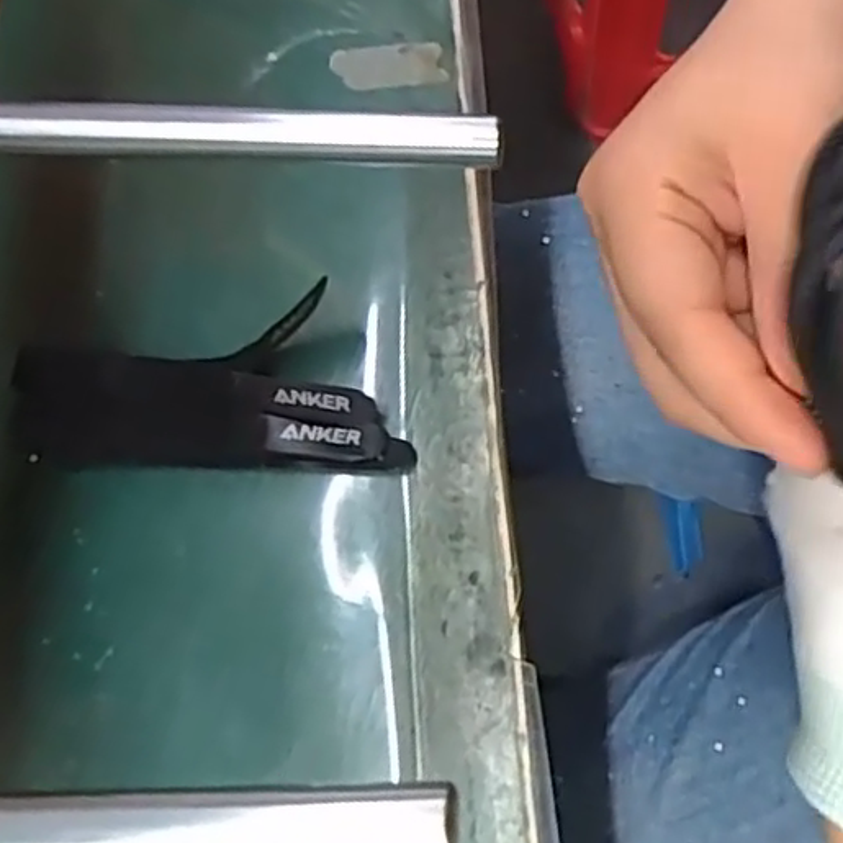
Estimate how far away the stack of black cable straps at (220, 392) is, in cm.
25.9
